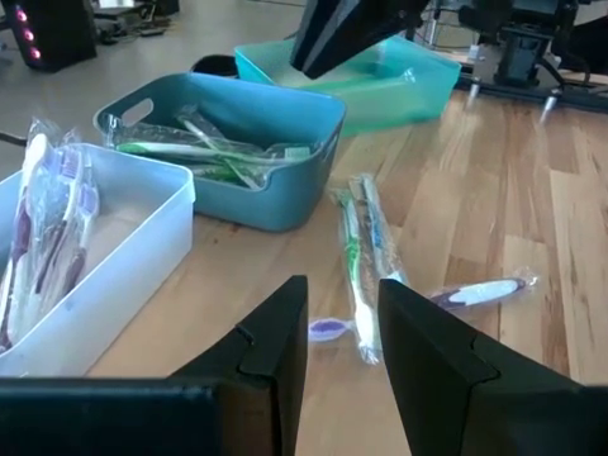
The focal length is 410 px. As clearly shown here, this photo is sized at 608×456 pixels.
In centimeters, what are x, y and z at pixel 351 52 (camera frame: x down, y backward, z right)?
(-11.9, -27.8, 3.2)

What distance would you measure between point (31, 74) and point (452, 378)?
3815 mm

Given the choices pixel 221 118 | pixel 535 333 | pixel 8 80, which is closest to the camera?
pixel 535 333

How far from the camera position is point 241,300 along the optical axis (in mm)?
302

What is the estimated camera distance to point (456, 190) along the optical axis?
1.388ft

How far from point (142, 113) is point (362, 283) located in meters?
0.28

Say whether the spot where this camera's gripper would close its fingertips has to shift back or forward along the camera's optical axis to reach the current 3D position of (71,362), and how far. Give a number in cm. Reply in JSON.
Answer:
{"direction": "forward", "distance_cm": 12.8}

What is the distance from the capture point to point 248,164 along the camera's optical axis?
1.317ft

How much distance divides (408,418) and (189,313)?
0.23 metres

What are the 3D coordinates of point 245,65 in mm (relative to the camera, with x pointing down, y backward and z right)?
(-209, -527, -75)

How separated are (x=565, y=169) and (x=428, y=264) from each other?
0.825ft

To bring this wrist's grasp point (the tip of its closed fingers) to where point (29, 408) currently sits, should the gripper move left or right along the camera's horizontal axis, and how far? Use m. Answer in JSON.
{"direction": "left", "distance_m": 0.034}

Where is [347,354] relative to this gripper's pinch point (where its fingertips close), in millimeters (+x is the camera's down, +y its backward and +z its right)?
(63, -160, 18)

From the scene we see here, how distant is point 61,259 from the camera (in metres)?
0.29

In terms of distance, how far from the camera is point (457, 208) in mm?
399

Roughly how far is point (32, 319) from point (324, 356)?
0.603 ft

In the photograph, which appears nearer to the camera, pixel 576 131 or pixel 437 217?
pixel 437 217

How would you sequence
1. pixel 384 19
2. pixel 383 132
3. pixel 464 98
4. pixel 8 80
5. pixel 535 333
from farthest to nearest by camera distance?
pixel 8 80 > pixel 464 98 > pixel 383 132 > pixel 535 333 > pixel 384 19

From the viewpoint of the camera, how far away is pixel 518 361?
6.3 cm

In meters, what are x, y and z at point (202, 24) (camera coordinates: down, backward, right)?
(-2.067, -4.170, -1.035)

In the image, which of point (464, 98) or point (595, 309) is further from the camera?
point (464, 98)

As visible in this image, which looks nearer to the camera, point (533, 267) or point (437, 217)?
point (533, 267)

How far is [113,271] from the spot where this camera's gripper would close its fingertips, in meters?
0.19

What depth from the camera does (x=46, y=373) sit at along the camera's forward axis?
8.64 inches

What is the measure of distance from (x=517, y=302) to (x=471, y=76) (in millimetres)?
444

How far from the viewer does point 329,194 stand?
40.9 centimetres

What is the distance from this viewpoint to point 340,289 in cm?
31.3
